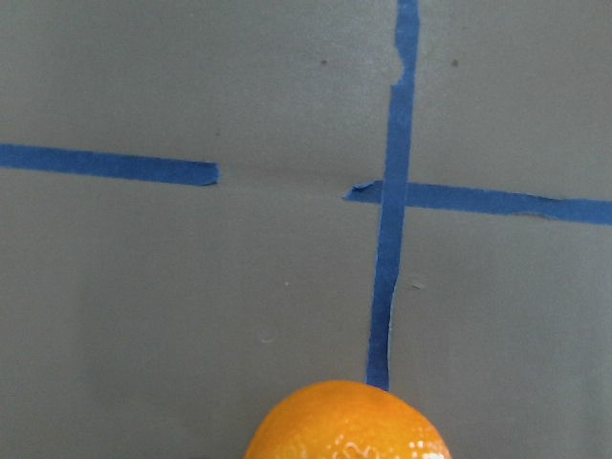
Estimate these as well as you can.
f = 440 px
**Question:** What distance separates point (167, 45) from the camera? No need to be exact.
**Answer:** Approx. 18 cm.

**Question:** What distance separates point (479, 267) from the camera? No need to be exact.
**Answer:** Approx. 18 cm.

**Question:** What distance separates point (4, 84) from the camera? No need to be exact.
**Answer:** Approx. 18 cm.

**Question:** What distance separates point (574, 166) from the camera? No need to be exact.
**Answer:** Approx. 18 cm.

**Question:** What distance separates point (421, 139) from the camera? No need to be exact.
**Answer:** Approx. 18 cm.

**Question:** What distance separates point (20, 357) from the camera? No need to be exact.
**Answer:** Approx. 17 cm.

